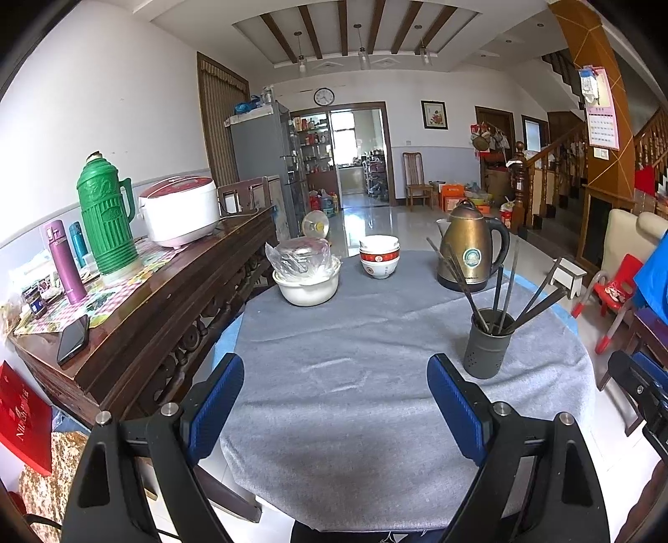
Depth-wise, the counter seen at column 375, row 396 or the brass-coloured kettle seen at column 471, row 250: which comes first?
the counter

If I'm looking through this camera, how far away is the white pot seen at column 307, row 284? Give it in m.
0.609m

How far is point column 302, row 199 from where the picture was taken? Give it in m.
3.584m

How far is point column 159, row 138 from me, looking through this camera? Give it in m.
1.404m

How far away does the dark grey perforated holder seen at column 488, row 342 sit from the point where this was shot? Give it in m.
0.337m

Of the rice cooker seen at column 180, row 211 and the wooden sideboard seen at column 138, row 317, which one is farther from the camera?
the rice cooker

